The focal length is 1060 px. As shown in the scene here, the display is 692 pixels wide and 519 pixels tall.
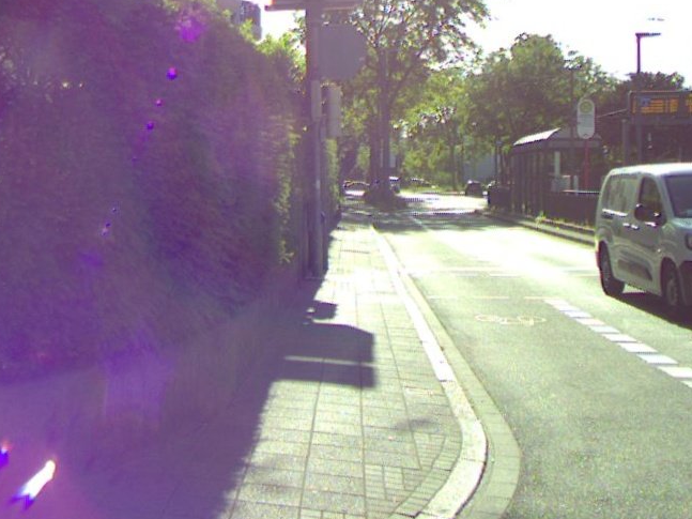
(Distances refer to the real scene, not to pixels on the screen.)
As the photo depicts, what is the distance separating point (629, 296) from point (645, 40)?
41.6 ft

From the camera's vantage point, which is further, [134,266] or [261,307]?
[261,307]

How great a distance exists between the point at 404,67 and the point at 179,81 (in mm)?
71546

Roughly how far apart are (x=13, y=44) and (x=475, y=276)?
1386 cm

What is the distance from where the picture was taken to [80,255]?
5047 mm

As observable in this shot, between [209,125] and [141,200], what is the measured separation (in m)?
1.05

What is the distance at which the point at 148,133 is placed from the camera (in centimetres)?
526

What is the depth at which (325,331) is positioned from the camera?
10725 mm

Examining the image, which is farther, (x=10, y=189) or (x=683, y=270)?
(x=683, y=270)

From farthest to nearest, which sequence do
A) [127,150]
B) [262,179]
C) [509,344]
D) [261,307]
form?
[509,344] → [261,307] → [262,179] → [127,150]

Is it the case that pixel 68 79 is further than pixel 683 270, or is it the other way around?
pixel 683 270

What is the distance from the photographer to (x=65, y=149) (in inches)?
187

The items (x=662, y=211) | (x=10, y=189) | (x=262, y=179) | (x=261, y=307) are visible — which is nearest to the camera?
(x=10, y=189)

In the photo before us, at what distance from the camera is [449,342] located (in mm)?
10860

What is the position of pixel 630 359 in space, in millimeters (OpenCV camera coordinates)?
(2411, 813, 10179)

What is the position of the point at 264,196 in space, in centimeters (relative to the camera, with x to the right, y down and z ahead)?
(-61, -45, 795)

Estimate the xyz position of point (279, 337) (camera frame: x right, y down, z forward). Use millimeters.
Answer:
(-640, 697, 10063)

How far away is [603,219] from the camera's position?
16.8m

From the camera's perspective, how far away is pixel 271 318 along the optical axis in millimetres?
10276

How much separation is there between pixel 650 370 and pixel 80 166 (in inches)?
238

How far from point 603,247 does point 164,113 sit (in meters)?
12.2

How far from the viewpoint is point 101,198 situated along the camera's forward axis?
16.4ft

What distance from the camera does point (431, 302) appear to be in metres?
14.6
